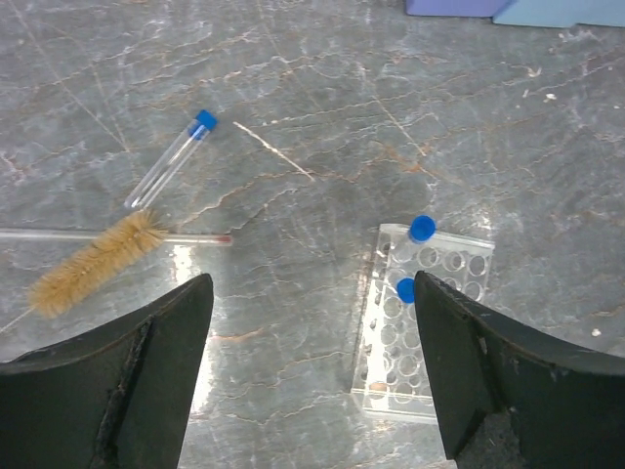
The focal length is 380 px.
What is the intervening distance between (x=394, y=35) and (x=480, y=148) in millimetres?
110

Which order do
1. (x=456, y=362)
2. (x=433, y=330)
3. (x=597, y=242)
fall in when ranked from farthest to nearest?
(x=597, y=242) → (x=433, y=330) → (x=456, y=362)

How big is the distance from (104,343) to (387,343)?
0.769ft

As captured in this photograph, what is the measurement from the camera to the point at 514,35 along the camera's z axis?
30.5 centimetres

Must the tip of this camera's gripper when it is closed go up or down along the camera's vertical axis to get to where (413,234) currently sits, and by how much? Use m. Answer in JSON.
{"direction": "up", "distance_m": 0.019}

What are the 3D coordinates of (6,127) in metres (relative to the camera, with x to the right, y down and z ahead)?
(-0.202, -0.070, 0.245)

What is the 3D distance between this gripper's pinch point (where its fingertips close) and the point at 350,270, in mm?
139

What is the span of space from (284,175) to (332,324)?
11.5 centimetres

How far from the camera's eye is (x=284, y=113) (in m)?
0.275

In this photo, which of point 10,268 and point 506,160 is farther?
point 506,160

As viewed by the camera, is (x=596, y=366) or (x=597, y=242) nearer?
(x=596, y=366)

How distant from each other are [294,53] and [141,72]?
4.21 inches

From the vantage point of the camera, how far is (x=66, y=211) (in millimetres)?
253

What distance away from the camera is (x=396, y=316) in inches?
11.39

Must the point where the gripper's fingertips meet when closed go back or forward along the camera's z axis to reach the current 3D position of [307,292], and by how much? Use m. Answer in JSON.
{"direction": "forward", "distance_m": 0.132}

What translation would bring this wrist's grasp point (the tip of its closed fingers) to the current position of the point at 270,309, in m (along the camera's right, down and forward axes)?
(-0.033, 0.034, 0.128)

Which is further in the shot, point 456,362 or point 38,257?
point 38,257

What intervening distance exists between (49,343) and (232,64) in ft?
0.743

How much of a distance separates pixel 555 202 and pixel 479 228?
2.83 inches

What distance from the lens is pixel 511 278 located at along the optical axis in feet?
1.015

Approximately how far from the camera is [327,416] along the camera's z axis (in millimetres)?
286

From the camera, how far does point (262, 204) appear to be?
0.274 m

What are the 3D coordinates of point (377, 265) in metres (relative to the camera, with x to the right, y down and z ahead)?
(0.044, 0.022, 0.288)

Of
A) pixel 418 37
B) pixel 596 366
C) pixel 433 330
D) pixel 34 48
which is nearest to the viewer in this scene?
pixel 596 366

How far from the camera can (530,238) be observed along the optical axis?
31.1cm

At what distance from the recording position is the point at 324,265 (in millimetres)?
283

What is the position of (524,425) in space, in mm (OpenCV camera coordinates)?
(39, 36, 72)
